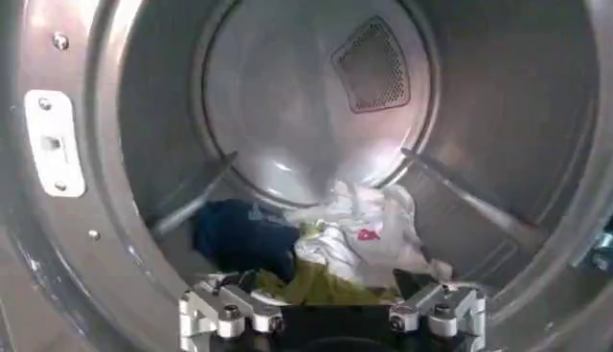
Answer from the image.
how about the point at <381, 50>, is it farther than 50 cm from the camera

yes

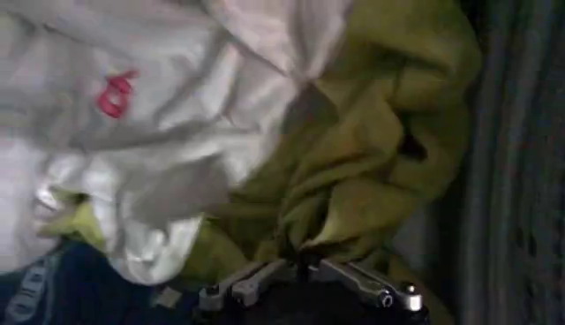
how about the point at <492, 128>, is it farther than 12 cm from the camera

yes

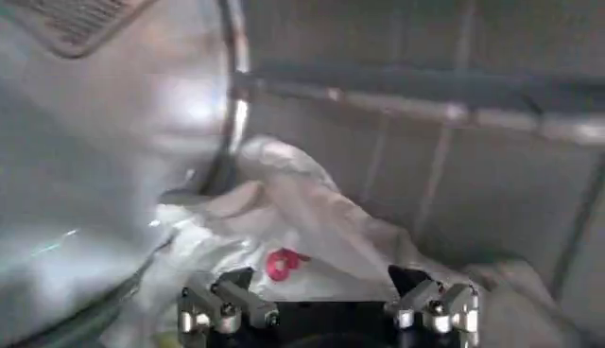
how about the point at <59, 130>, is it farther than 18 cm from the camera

yes

